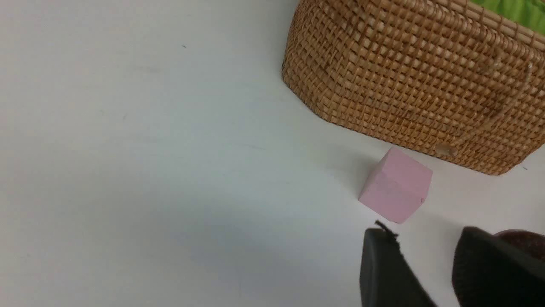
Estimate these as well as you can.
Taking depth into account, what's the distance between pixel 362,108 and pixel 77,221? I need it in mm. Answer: 221mm
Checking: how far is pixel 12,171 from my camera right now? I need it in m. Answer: 0.199m
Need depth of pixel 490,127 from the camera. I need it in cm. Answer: 32.0cm
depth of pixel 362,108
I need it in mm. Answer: 315mm
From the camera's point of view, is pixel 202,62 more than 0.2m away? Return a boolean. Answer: true
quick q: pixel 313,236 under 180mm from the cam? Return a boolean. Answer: false
